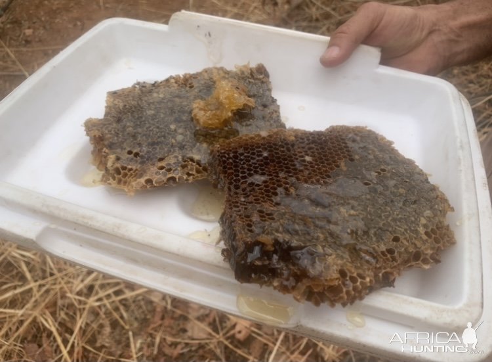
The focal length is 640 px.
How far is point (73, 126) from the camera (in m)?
0.586
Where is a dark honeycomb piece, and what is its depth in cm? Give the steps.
Location: (325, 213)
Edges: (215, 183), (451, 232)
Span in pixels = sqrt((451 - 215)^2 + (232 - 183)^2) = 241 px
Physical span: about 17.5 cm
Distance from the camera = focal length * physical span / span in pixels = 640 * 17.5 / 241 = 46.5 cm
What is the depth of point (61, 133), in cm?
57.8
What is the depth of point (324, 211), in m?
0.456
